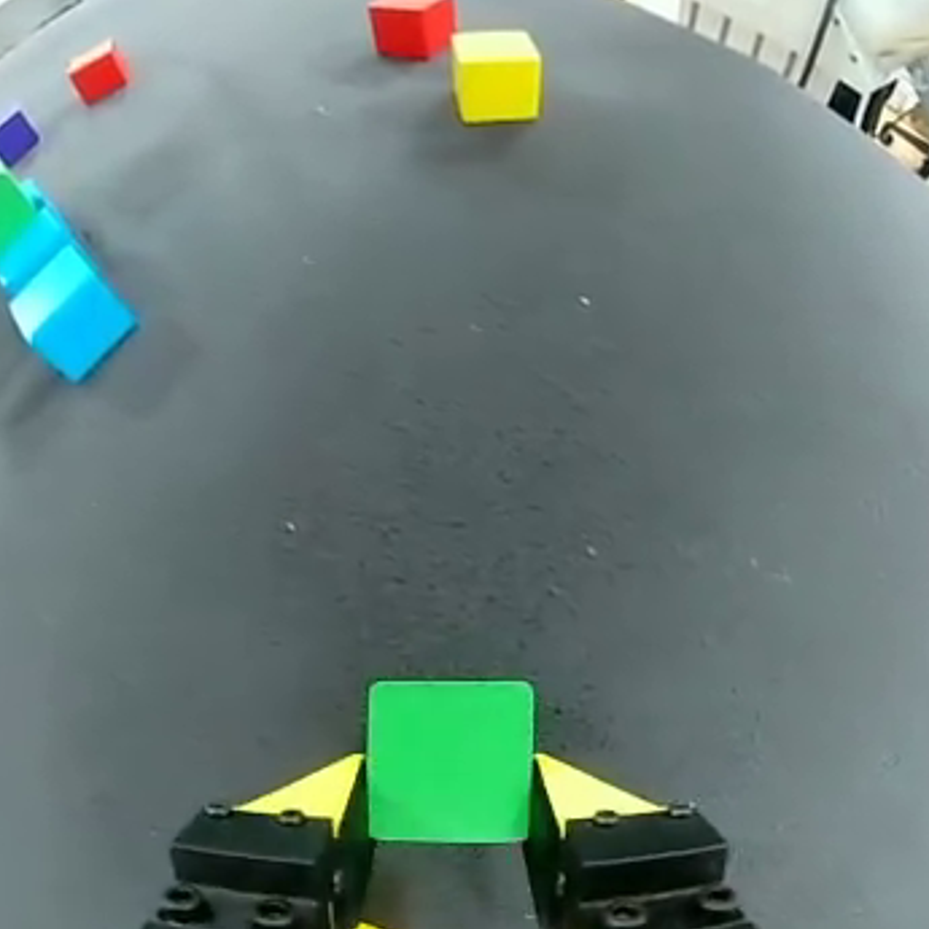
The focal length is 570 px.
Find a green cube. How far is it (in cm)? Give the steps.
Position in the image: (451, 760)
Endpoints: (364, 763), (534, 763)
Apparent size = 534 − 364 = 170 px
Physical size ≈ 2.9 cm
Distance from the camera = focal length × physical size ÷ apparent size = 570 × 2.9 ÷ 170 = 9.7 cm
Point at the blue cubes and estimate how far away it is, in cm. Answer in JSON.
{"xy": [65, 305], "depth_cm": 13.4}
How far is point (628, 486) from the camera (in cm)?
13.5
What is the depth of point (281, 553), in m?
0.138
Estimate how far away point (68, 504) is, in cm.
14.8
